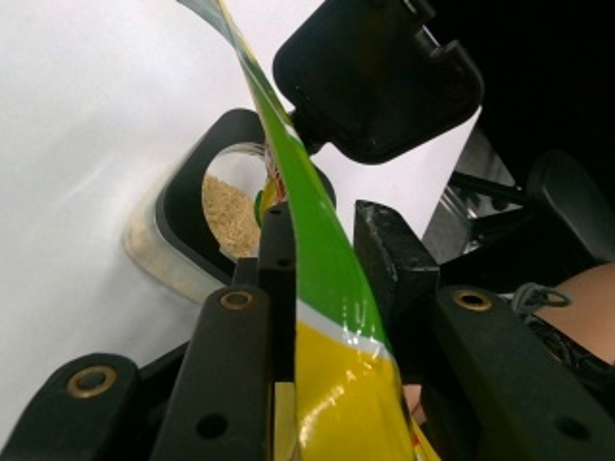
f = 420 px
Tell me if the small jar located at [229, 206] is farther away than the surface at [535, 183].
nope

